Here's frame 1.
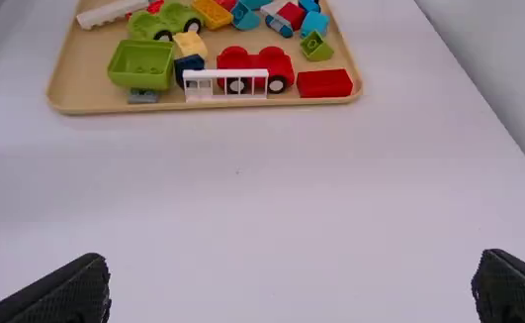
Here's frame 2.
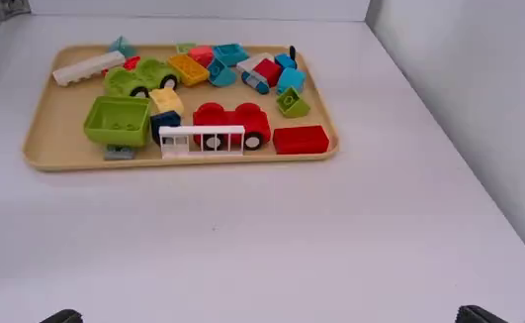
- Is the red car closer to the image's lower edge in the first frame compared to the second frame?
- No.
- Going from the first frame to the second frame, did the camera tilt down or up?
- Up.
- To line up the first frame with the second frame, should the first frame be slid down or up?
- Down.
